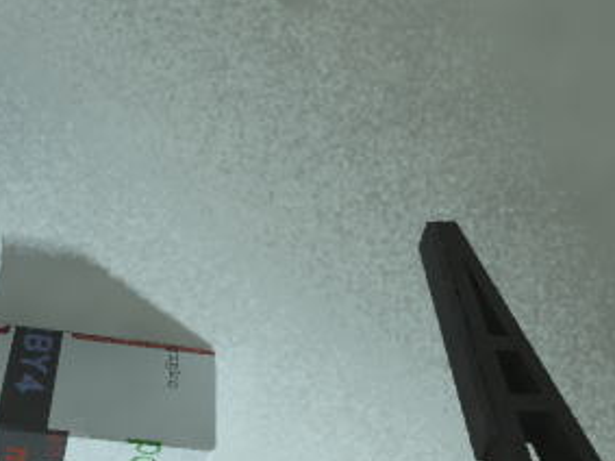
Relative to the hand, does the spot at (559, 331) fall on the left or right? Right.
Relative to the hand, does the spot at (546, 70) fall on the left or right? Right.
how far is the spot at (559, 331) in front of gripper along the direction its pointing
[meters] Around 0.021 m.
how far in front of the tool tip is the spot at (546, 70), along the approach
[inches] Around 0.8 in.
